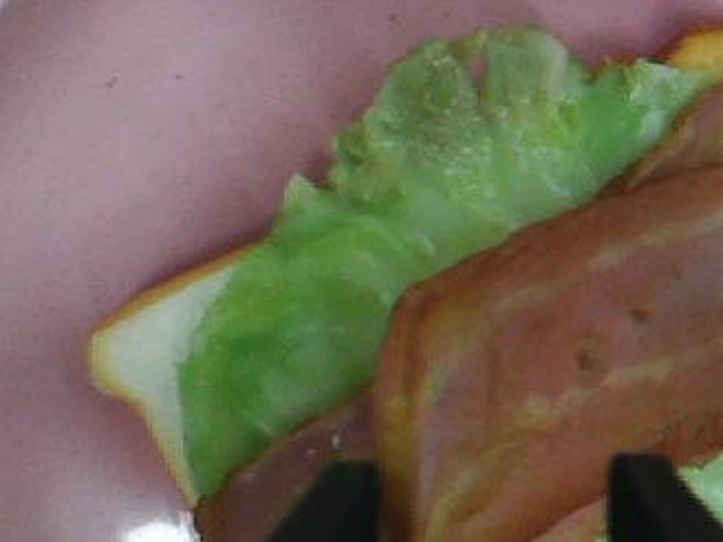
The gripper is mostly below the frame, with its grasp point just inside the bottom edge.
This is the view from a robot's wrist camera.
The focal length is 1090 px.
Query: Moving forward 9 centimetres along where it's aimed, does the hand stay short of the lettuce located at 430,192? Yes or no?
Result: No
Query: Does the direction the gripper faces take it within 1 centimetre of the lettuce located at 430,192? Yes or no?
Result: No
